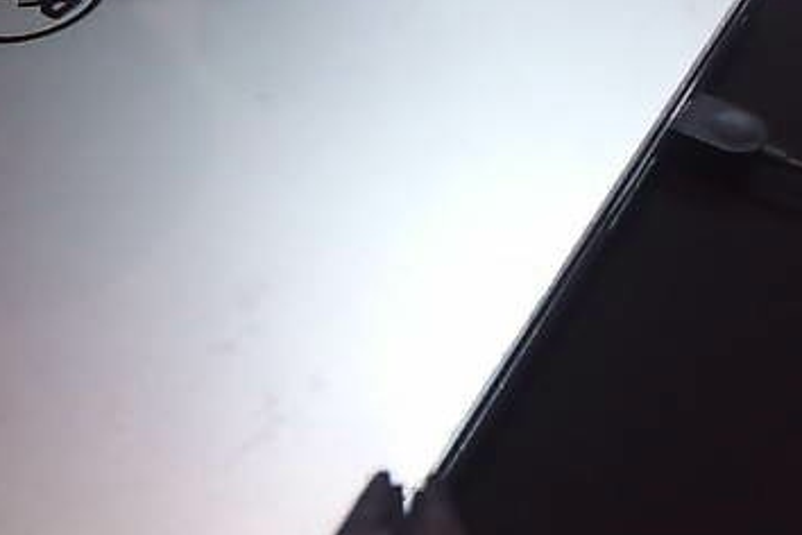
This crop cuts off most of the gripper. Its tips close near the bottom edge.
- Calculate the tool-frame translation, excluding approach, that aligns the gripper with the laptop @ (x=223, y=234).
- left 0.051 metres / down 0.047 metres
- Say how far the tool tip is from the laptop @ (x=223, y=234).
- 0.122 metres
